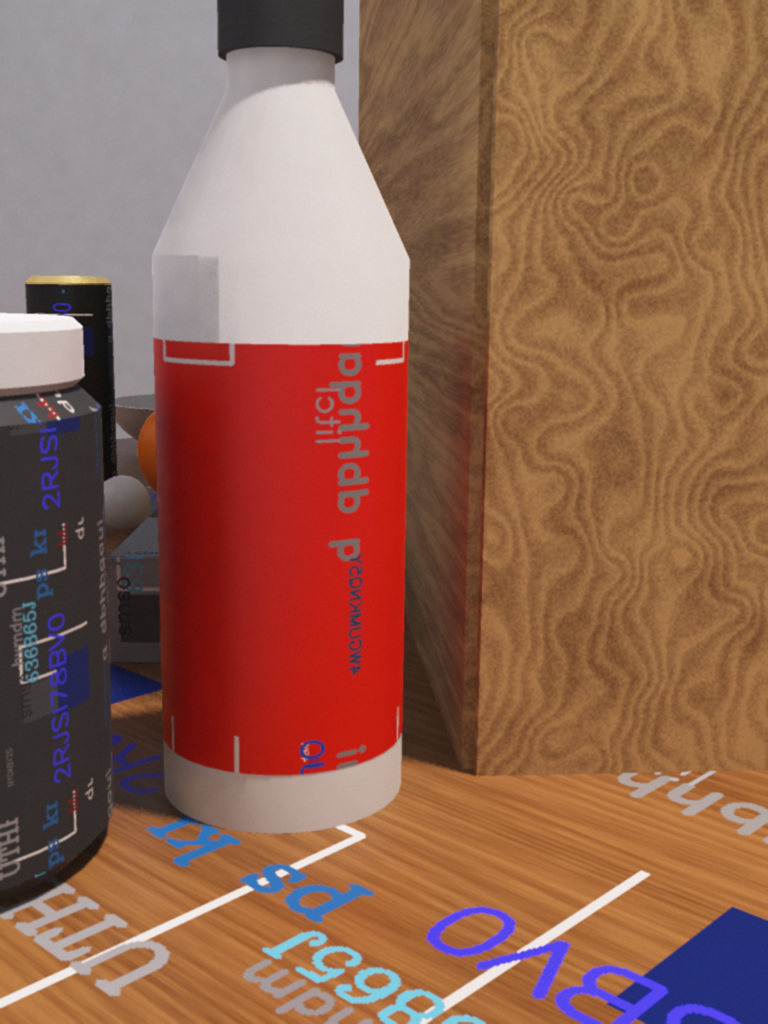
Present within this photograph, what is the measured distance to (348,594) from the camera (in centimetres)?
28.2

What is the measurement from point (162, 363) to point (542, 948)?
155 mm

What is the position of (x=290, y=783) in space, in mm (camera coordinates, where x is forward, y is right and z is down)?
(285, -23, 65)

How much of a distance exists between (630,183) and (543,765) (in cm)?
15.5

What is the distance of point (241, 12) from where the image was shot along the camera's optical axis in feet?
0.885

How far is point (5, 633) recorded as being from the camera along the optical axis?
9.42 inches

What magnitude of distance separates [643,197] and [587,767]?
15.2cm

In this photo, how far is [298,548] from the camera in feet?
0.901

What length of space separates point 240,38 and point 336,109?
27 millimetres

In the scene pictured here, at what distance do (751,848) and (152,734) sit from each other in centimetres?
17.0

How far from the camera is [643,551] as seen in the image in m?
0.314

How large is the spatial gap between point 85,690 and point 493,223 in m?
0.149

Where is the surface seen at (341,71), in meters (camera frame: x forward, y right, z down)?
(3.954, -0.142, -1.472)

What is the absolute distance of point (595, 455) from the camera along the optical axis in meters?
0.308

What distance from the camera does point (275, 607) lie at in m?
0.277

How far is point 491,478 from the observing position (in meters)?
0.307

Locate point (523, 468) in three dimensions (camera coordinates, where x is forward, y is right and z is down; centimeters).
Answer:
(30.7, 3.6, -1.1)

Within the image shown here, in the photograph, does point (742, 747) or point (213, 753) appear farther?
point (742, 747)

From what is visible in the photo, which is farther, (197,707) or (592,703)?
(592,703)

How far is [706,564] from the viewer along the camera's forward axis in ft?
1.038
